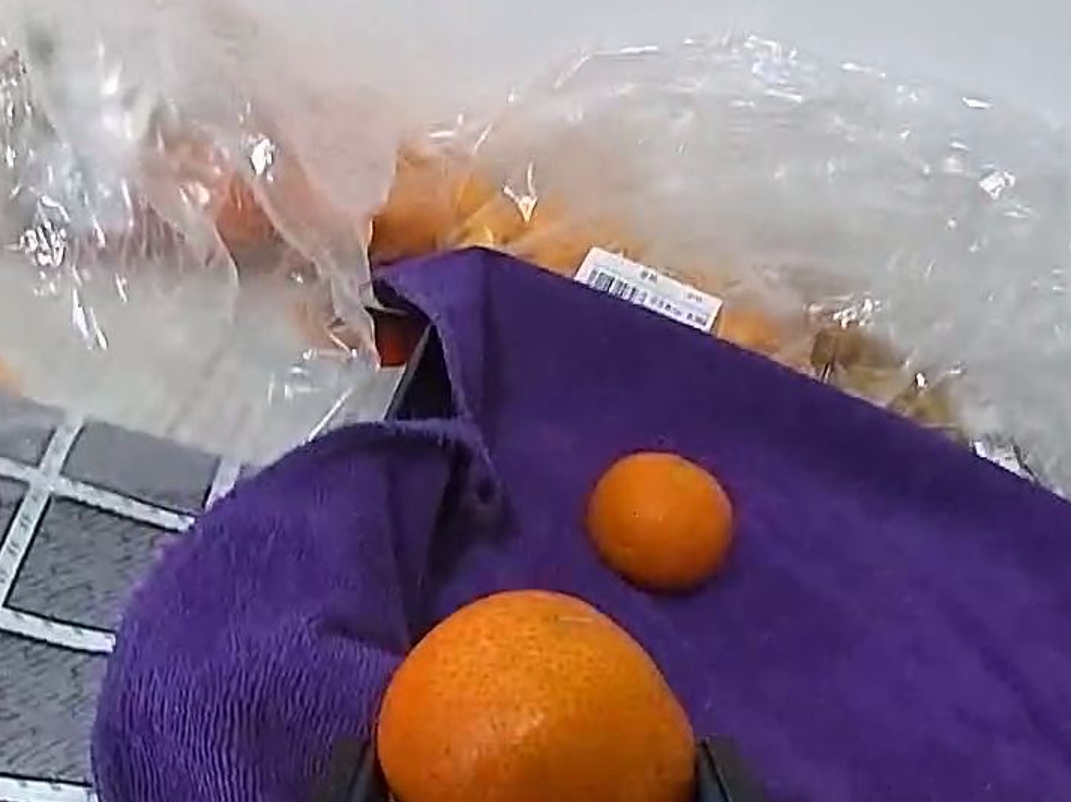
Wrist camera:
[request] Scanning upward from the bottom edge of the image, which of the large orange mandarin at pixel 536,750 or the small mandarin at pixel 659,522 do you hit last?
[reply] the small mandarin
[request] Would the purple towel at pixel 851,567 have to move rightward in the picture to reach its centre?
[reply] no
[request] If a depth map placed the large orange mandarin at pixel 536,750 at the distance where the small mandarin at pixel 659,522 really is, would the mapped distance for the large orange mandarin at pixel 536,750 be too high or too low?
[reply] too high
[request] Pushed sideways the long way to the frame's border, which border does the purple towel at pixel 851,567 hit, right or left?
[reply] left
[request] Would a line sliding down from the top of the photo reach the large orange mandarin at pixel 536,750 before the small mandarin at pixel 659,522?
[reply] no
